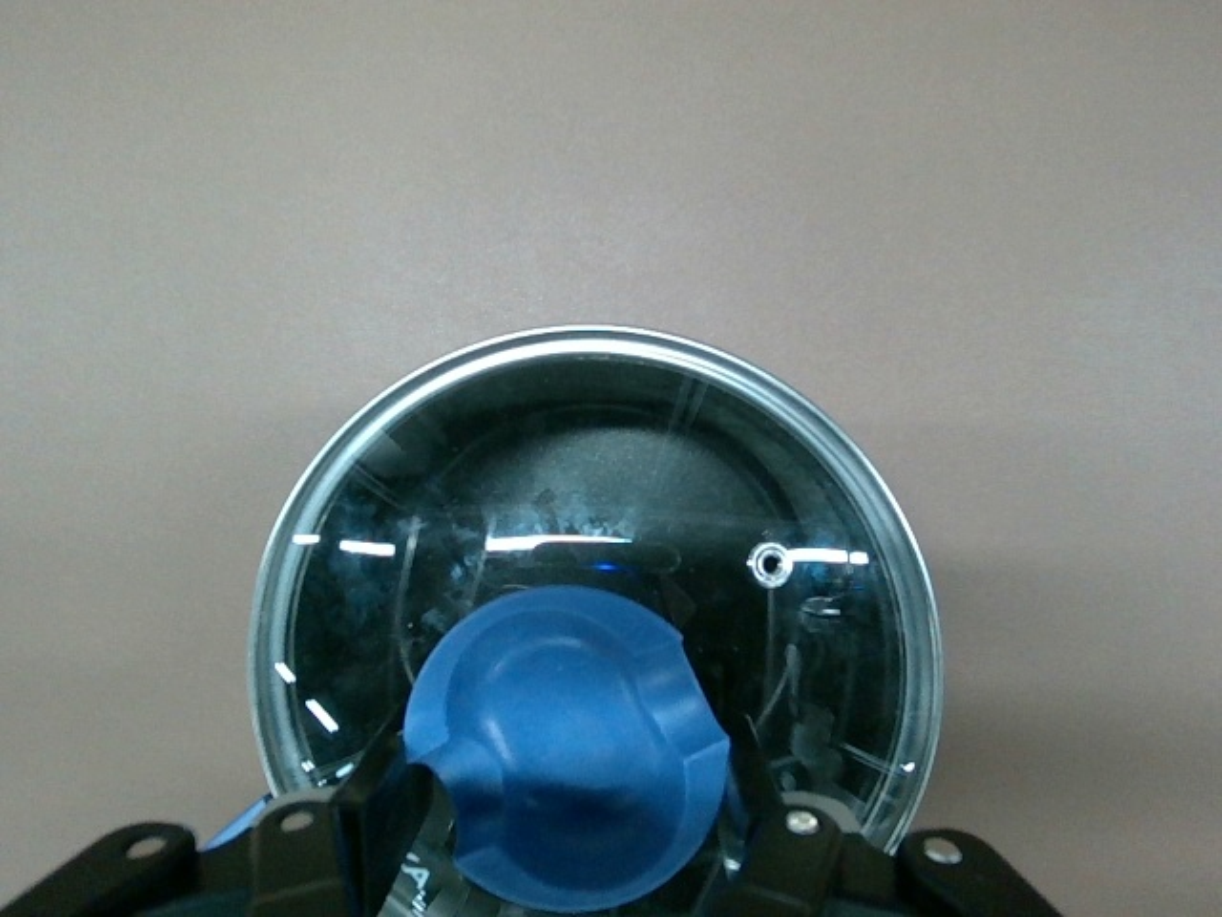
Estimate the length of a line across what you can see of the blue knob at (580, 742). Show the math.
Actual span ≈ 5.5 cm
Edge pixels: (452, 802), (700, 688)
Apparent span = √((700 - 452)² + (802 - 688)²) = 273 px
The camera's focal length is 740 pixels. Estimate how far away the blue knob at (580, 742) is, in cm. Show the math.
Distance from the camera = focal length · actual span / apparent span = 740 · 5.5 / 273 = 14.9 cm
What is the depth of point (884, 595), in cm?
20.3
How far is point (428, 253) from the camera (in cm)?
27.1
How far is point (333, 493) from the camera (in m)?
0.20
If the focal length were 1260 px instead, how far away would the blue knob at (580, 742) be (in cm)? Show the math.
Distance from the camera = focal length · actual span / apparent span = 1260 · 5.5 / 273 = 25.4 cm
